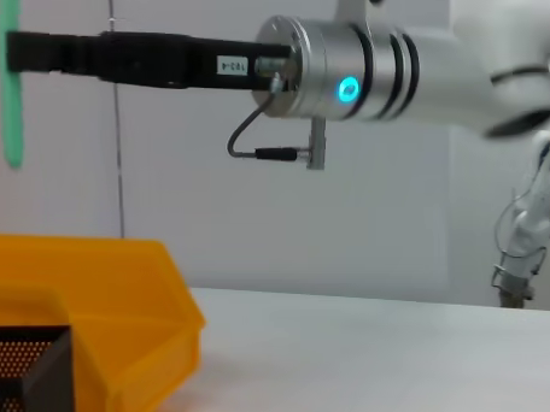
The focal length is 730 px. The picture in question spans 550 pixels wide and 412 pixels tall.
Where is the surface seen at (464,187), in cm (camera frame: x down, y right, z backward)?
(-6.3, 63.5, -248.6)

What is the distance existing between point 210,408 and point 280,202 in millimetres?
359

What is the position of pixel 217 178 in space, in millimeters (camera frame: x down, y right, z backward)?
(-33, -69, -880)

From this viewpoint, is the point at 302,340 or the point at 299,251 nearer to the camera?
the point at 302,340

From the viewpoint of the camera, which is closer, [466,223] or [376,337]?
[376,337]

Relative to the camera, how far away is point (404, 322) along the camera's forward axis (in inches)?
29.35

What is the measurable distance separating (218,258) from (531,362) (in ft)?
1.28

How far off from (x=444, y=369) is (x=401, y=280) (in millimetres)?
235

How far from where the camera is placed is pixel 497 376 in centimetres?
60.6

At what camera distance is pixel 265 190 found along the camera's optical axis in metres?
0.87

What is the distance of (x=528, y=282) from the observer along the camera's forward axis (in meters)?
2.06

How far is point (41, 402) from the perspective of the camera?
341 millimetres

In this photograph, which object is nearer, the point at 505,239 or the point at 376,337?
the point at 376,337

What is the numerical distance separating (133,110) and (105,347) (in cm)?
39.8

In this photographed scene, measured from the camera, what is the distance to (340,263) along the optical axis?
864mm

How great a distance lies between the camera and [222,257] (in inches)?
35.20

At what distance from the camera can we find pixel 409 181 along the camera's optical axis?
2.736 ft
